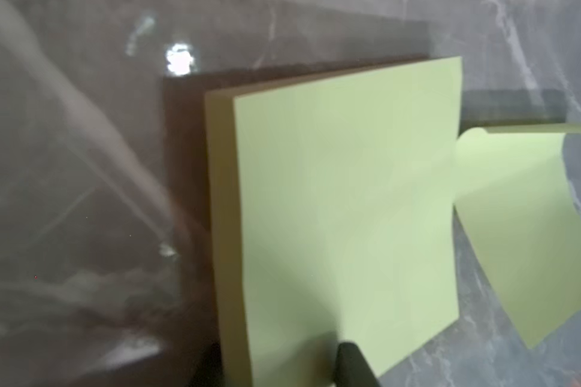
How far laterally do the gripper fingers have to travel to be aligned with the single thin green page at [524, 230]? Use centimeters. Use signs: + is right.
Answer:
8.6
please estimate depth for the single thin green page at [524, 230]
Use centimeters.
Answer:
14.4
